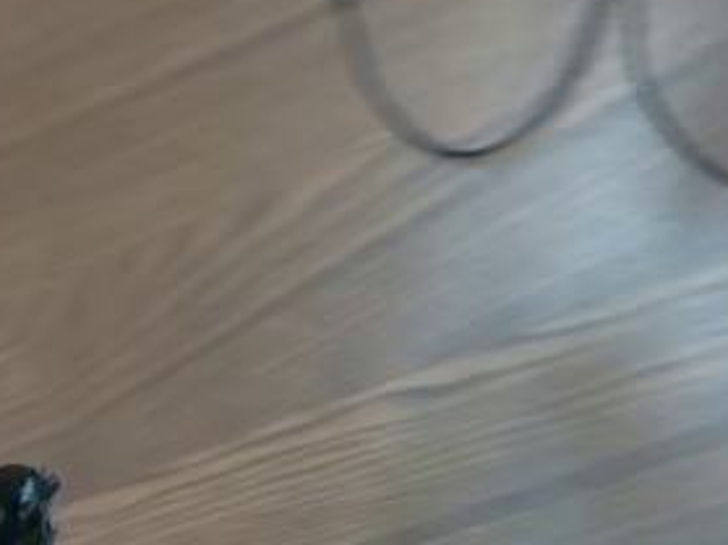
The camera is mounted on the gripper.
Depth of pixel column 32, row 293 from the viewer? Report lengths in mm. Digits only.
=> 521
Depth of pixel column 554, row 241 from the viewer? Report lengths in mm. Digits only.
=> 432
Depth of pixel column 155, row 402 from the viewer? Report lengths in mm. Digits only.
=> 492
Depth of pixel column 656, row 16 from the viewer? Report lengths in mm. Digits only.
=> 423
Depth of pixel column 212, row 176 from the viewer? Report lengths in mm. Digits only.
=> 493
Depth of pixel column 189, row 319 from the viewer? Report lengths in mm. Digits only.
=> 490
